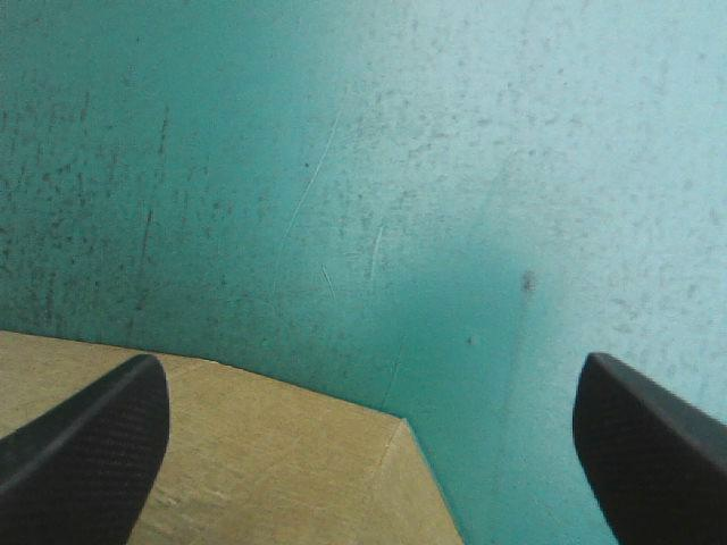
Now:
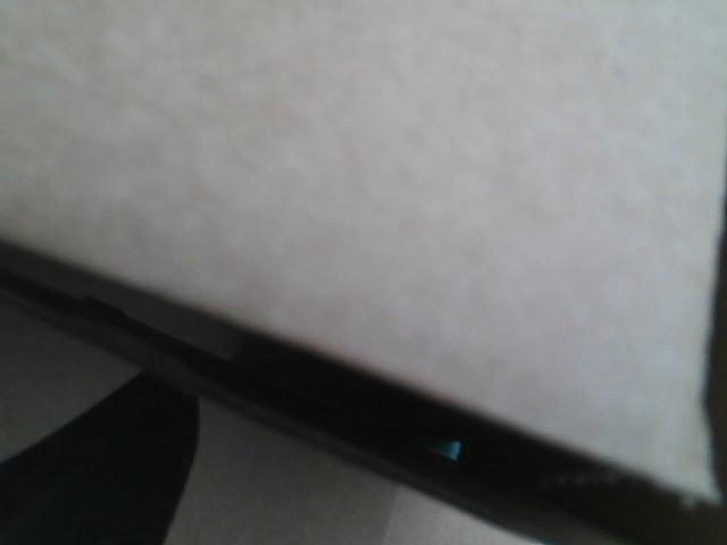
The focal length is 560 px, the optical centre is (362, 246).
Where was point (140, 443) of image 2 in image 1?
on the gripper
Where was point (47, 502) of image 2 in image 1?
on the gripper
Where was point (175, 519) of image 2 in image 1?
on the gripper
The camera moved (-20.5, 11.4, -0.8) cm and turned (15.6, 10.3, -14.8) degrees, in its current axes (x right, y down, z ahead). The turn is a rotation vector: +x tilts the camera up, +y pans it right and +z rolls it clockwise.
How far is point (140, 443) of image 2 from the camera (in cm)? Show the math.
Match in image 1: it moves with the camera, so can't triangulate
Depth by eye ≈ 8.9 cm
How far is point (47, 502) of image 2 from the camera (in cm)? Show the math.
Match in image 1: it moves with the camera, so can't triangulate
Depth by eye ≈ 6.8 cm
